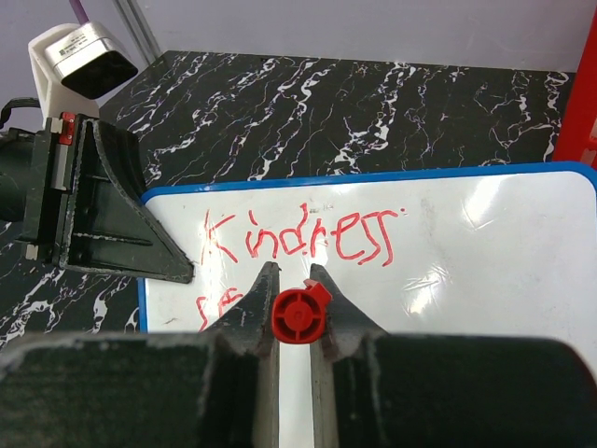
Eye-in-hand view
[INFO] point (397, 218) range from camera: 9in
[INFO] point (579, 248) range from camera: 8in
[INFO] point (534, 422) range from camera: 1in
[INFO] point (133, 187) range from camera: 11in
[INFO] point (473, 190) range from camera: 9in
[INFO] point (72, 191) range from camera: 9in
